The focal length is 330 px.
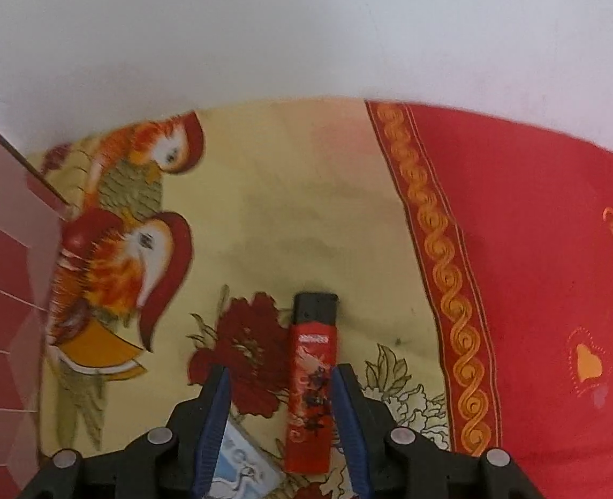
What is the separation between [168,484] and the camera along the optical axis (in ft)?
0.185

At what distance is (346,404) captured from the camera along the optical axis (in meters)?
0.094

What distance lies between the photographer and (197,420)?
8.0 cm

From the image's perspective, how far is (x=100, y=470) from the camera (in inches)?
2.19

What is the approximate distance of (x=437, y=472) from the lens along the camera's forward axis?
2.37 inches

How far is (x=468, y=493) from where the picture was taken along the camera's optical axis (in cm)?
5.9

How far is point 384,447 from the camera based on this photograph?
7.3cm

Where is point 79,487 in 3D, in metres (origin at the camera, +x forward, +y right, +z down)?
(0.048, -0.052, 0.054)

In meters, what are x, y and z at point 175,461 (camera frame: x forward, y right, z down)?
(0.064, -0.031, 0.052)

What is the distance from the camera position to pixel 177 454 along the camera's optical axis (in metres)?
0.067

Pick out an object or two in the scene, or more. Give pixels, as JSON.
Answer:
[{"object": "red lighter", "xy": [311, 379]}, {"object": "pale printed packet", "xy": [234, 486]}]

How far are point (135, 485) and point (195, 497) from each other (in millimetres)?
14

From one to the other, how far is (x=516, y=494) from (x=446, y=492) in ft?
0.069

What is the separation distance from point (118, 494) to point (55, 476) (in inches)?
0.77
